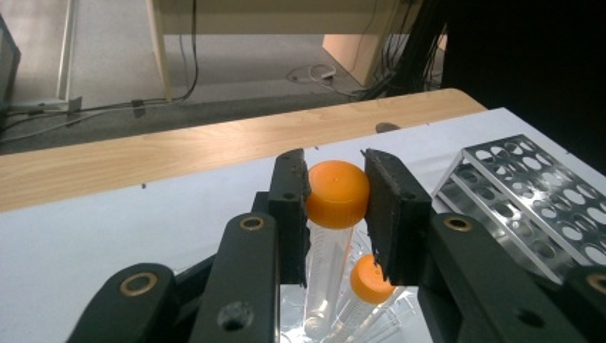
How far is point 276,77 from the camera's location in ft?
6.061

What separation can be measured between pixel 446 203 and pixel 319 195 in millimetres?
298

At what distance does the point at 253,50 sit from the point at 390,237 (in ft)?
7.112

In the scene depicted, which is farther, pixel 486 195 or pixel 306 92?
pixel 306 92

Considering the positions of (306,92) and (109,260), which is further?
(306,92)

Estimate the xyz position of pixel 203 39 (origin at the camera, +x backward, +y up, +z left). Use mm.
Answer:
(-2067, 887, 662)

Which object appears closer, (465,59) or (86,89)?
(465,59)

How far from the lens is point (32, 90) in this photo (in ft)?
4.661

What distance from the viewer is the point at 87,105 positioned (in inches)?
55.80

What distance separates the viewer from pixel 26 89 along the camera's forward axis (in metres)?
1.420

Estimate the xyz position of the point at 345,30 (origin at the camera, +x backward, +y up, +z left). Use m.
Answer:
(-1.595, 0.728, -0.218)

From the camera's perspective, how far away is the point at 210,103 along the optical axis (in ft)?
5.122

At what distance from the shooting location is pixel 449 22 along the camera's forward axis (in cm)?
132.5

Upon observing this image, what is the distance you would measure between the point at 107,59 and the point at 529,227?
6.716 feet

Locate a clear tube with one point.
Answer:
(325, 250)

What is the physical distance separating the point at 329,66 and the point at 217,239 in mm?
1964

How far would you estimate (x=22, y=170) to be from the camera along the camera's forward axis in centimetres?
32.0

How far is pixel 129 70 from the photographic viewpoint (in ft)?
5.469
